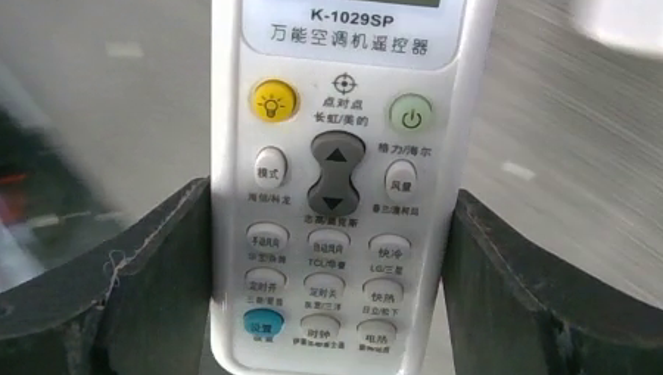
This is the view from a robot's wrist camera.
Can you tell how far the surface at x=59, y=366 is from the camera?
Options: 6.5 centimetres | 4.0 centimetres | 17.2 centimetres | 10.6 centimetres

6.5 centimetres

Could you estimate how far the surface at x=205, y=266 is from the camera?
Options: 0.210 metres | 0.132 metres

0.132 metres

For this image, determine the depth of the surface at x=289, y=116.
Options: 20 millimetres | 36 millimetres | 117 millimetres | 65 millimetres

117 millimetres

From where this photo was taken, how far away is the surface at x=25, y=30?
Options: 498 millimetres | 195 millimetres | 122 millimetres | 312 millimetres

498 millimetres

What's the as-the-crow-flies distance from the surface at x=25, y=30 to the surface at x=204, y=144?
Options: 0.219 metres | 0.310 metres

0.219 metres

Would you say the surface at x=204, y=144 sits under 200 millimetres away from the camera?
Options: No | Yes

No

